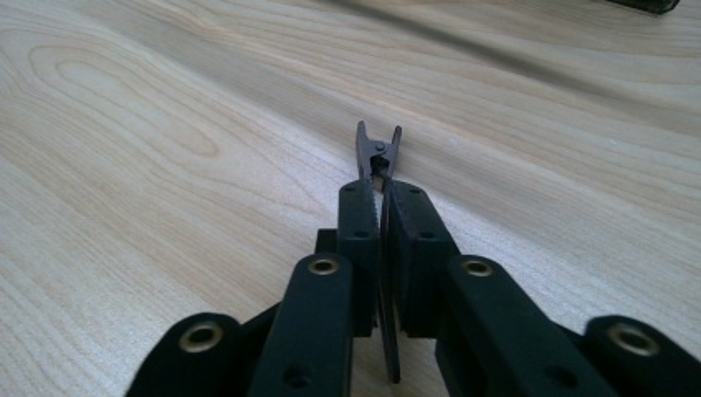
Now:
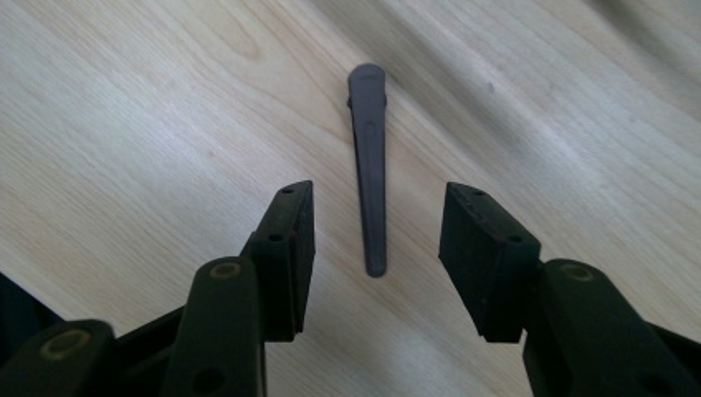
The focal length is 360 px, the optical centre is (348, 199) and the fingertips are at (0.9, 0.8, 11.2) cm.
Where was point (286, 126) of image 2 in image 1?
[244, 208]
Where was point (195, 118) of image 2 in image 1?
[142, 216]
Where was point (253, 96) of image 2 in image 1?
[209, 187]
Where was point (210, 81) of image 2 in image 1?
[166, 181]
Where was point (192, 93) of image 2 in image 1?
[144, 194]
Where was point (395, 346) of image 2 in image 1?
out of view
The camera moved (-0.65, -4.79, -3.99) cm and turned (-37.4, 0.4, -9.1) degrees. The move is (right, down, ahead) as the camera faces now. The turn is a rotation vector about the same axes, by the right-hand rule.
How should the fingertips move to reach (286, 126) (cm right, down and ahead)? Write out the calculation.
In image 1: (244, 208)
Lens distortion: small
Without the rotation = (244, 208) rotated by (37.4, -0.4, 9.1) degrees = (237, -86)
Disparity in y = -86 - 126 = -212 px
Pixels from centre = -86 - 199 = -285 px
Depth = (focal length · move down - pixels from centre · move ahead) / disparity = (360 · (-4.79) - (-285) · (-3.99)) / (-212) = (-1724.4 - 1137.15) / (-212) = -2861.55 / (-212) = 13.5 cm
Right of the camera = (x - centre x) · depth / focal length = (286 - 348) · 13.5 / 360 = -2.3 cm
Down from the camera = (y - centre y) · depth / focal length = (126 - 199) · 13.5 / 360 = -2.7 cm
From the fingertips = (right, down, depth) - fingertips = (-2.3, -2.7, 13.5) - (0.9, 0.8, 11.2) = (-3.2, -3.5, 2.3) cm
Would closing now pinch that exact spot? no
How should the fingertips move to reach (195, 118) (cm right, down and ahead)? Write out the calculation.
In image 1: (142, 216)
Lens distortion: small
Without the rotation = (142, 216) rotated by (37.4, -0.4, 9.1) degrees = (107, -97)
Disparity in y = -97 - 118 = -215 px
Pixels from centre = -97 - 199 = -296 px
Depth = (focal length · move down - pixels from centre · move ahead) / disparity = (360 · (-4.79) - (-296) · (-3.99)) / (-215) = (-1724.4 - 1181.04) / (-215) = -2905.44 / (-215) = 13.5 cm
Right of the camera = (x - centre x) · depth / focal length = (195 - 348) · 13.5 / 360 = -5.7 cm
Down from the camera = (y - centre y) · depth / focal length = (118 - 199) · 13.5 / 360 = -3.0 cm
From the fingertips = (right, down, depth) - fingertips = (-5.7, -3.0, 13.5) - (0.9, 0.8, 11.2) = (-6.6, -3.8, 2.3) cm
Would closing now pinch that exact spot? no
